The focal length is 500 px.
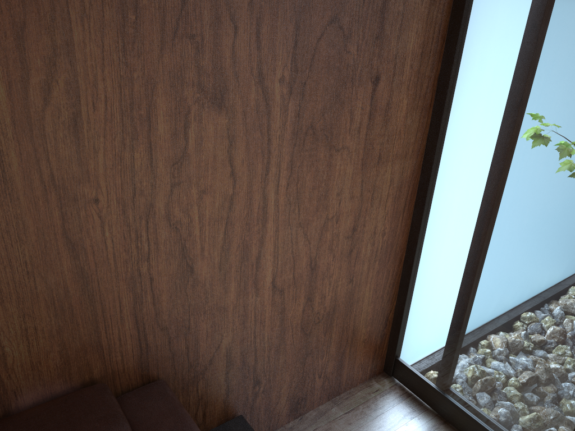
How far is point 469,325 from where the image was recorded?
174 cm

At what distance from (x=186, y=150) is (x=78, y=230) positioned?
0.97ft

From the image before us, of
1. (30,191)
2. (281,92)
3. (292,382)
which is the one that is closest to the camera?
(30,191)

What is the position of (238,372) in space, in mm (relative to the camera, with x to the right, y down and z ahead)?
(-180, 490, 1579)

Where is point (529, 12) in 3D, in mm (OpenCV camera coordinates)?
(639, -562, 1359)

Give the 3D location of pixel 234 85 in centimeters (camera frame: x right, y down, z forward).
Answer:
(-14, -31, 117)

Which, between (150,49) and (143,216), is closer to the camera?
(150,49)

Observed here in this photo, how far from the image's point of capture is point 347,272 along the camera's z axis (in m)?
1.72

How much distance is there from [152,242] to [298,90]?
0.53m

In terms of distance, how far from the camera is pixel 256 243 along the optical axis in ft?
4.63

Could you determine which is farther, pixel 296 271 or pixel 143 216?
pixel 296 271

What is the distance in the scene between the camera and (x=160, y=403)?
4.24ft

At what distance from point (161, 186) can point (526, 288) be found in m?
1.13

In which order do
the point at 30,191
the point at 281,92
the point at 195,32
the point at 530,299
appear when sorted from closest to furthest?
the point at 30,191
the point at 195,32
the point at 281,92
the point at 530,299

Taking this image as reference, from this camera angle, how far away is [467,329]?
1752 mm

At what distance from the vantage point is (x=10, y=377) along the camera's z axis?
1117 mm

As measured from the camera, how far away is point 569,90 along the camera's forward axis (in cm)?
132

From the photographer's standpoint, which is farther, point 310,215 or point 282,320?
point 282,320

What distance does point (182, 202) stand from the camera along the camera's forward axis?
1213 millimetres

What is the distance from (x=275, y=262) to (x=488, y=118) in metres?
0.78

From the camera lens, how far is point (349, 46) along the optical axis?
134 centimetres

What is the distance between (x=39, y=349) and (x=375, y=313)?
1.20 metres

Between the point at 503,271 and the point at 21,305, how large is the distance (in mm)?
1356
